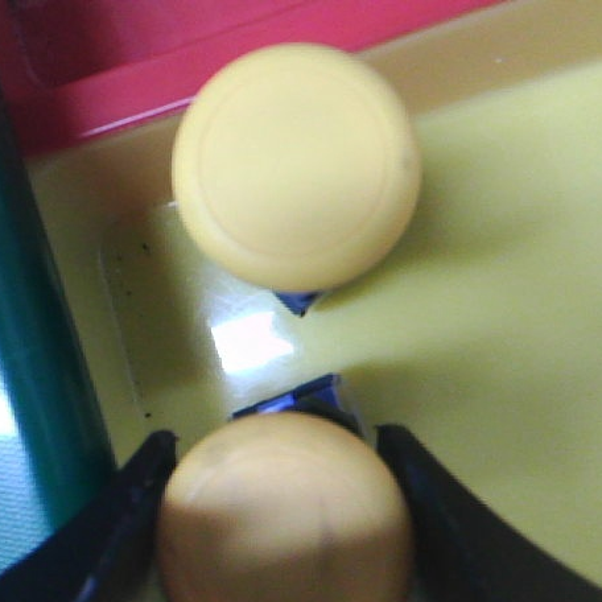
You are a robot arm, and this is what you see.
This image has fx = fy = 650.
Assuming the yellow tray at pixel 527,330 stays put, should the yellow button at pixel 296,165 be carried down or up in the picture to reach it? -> Down.
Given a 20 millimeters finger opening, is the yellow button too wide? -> Yes.
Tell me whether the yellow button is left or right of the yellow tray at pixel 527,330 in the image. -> Left.
